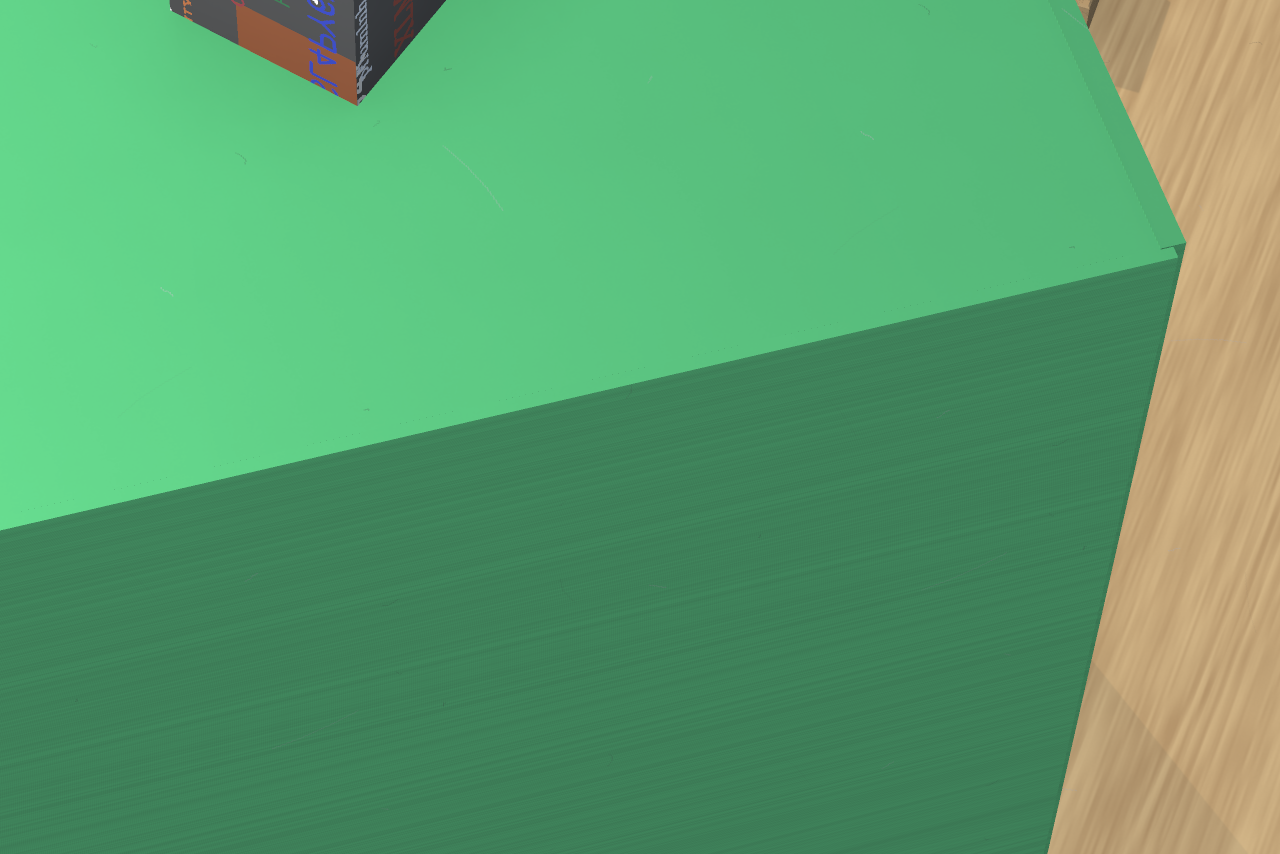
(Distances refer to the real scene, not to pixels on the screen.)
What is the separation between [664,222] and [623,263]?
0.017 m

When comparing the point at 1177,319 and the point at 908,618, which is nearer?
the point at 908,618

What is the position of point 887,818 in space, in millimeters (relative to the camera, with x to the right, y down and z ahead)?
(75, 119, 1321)

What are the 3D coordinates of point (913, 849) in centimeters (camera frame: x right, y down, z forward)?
(8.4, 13.0, 134.4)

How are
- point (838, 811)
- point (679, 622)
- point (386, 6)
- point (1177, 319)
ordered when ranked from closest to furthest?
point (386, 6) → point (679, 622) → point (838, 811) → point (1177, 319)

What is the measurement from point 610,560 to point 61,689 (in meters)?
0.147

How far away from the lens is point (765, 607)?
119.4 cm

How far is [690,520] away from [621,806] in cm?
14.8

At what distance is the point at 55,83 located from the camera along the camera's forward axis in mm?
1130

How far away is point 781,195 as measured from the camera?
1117 mm

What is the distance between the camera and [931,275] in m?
1.104

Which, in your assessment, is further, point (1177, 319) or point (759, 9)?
point (1177, 319)

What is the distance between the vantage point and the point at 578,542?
1.137 m

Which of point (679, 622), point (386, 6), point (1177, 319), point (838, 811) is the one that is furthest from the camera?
point (1177, 319)

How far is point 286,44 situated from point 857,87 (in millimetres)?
149

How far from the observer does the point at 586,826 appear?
1267mm

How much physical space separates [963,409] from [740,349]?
0.259ft

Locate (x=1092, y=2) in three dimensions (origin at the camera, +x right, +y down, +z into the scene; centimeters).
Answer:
(18.4, -17.3, 177.4)

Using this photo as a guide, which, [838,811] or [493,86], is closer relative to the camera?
[493,86]

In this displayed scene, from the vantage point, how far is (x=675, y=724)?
123.3 centimetres

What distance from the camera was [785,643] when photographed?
1214 millimetres

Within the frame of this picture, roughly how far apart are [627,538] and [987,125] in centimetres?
14.3

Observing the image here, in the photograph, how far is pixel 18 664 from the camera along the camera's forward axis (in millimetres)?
1105
